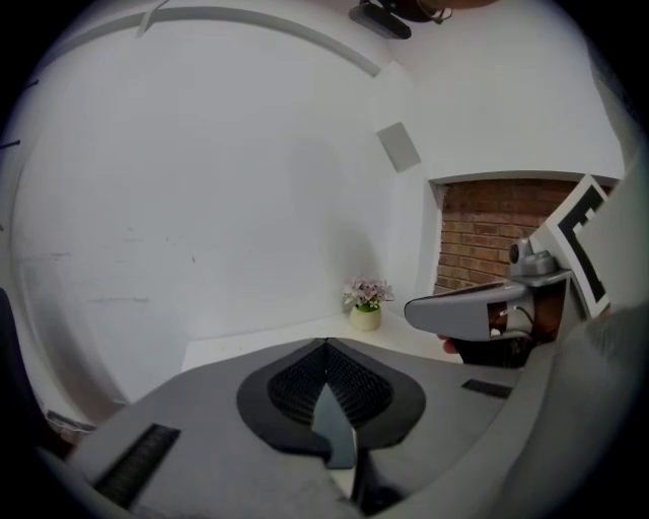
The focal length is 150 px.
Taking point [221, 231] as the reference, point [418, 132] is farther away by 19.7 cm.
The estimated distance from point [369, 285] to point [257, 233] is 43.9 cm.
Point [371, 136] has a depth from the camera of 65.7 cm.
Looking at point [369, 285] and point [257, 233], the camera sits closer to point [257, 233].
